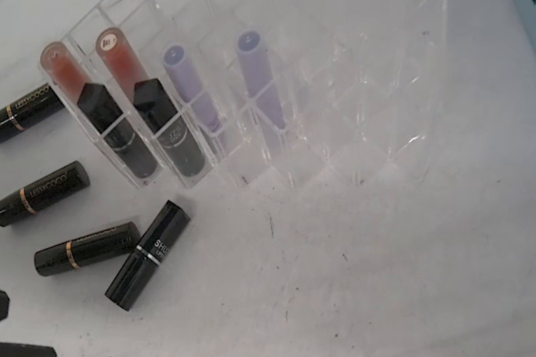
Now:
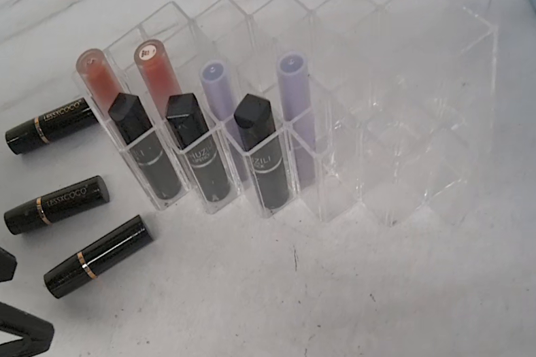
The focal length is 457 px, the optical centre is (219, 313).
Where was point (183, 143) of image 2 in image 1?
[154, 126]
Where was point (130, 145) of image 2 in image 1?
[103, 133]
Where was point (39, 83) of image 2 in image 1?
[6, 67]
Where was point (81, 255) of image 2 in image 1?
[68, 247]
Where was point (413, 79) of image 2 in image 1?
[375, 31]
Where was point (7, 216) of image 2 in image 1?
out of view
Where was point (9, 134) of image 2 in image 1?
out of view
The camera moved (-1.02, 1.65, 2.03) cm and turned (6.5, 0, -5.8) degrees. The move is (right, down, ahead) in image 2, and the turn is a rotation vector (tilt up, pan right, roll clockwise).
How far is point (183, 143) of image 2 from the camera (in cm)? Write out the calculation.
Match in image 1: (154, 126)
Lens distortion: small, but non-square pixels can throw off triangulation
Depth ≈ 27.5 cm
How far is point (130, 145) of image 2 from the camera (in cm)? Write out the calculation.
Match in image 1: (103, 133)
Lens distortion: small, but non-square pixels can throw off triangulation
Depth ≈ 28.5 cm
